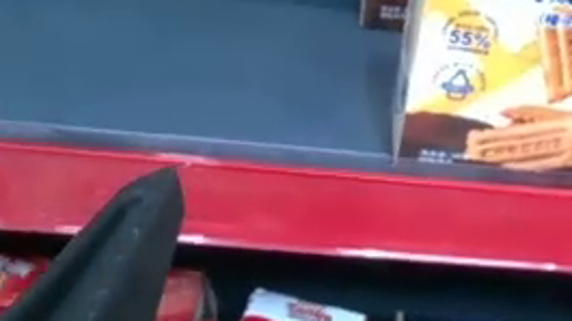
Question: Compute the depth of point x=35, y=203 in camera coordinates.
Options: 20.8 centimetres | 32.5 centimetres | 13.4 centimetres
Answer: 32.5 centimetres

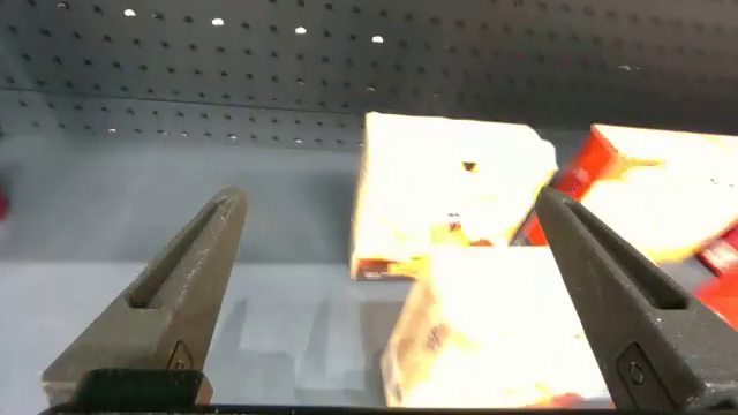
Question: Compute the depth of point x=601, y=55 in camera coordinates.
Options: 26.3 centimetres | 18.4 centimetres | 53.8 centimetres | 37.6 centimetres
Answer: 37.6 centimetres

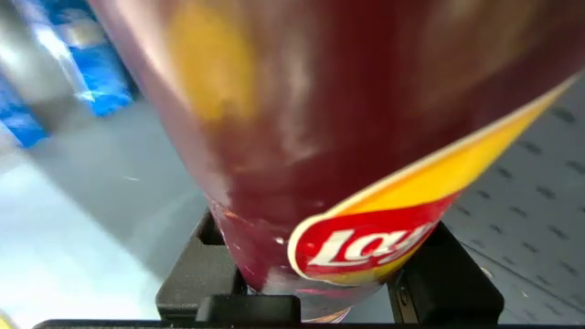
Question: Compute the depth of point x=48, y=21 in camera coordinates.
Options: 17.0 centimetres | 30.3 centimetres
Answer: 30.3 centimetres

